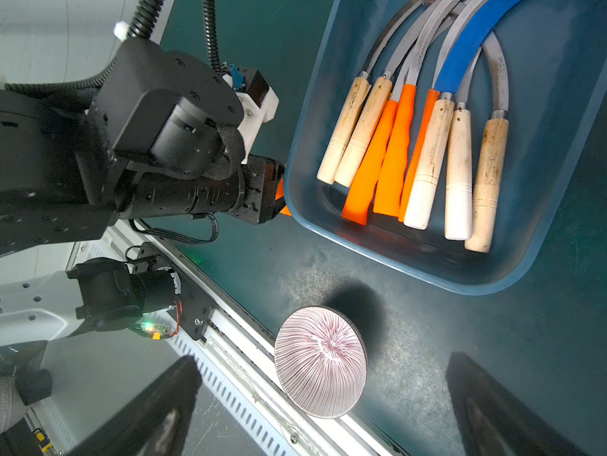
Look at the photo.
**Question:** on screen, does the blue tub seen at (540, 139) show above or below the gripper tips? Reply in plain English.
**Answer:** The blue tub seen at (540, 139) appears above the gripper tips in the photo.

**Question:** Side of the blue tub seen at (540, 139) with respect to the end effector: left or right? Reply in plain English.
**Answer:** Pretty sure it's right.

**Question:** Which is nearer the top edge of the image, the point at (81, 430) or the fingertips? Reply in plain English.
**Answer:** The fingertips are closer to the top edge than the point at (81, 430).

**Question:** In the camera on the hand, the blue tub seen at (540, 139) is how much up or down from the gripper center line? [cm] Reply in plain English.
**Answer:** You need 4.5 cm up.

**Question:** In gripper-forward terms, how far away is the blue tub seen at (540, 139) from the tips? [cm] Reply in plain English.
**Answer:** Still 20.6 cm.

